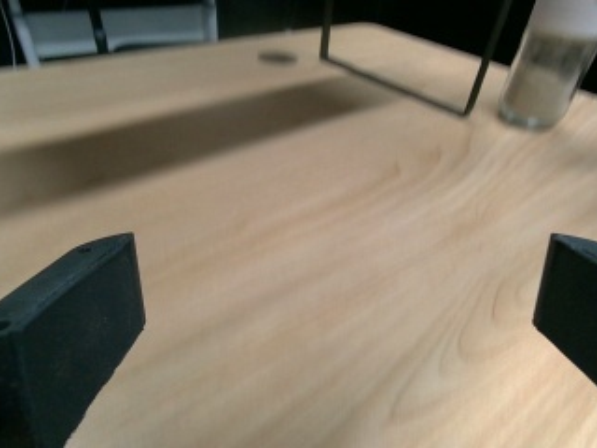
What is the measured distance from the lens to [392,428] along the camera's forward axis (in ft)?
0.485

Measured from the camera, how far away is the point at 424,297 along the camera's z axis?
203 mm

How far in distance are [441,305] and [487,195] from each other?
0.409 feet

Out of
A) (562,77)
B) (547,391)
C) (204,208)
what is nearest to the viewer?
(547,391)

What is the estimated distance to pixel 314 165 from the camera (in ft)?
0.984

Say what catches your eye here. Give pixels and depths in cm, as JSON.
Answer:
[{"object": "pale jar", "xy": [549, 60], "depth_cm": 34.2}]

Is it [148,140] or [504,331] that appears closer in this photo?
[504,331]

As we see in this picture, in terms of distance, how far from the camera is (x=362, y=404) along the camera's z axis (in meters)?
0.156

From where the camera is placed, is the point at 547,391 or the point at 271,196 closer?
the point at 547,391

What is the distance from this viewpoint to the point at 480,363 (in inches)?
6.94

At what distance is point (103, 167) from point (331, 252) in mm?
171

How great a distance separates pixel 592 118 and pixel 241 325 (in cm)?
44.6

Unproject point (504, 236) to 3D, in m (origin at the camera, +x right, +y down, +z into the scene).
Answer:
(0.128, 0.008, 0.251)

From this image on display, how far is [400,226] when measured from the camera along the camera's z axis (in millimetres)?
248

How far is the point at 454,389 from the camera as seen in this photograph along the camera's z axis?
0.164 metres

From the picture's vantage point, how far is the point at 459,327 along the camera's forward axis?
19.0 centimetres

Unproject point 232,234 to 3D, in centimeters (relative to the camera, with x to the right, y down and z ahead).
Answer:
(-3.8, 0.6, 23.0)

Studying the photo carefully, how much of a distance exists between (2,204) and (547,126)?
17.49 inches
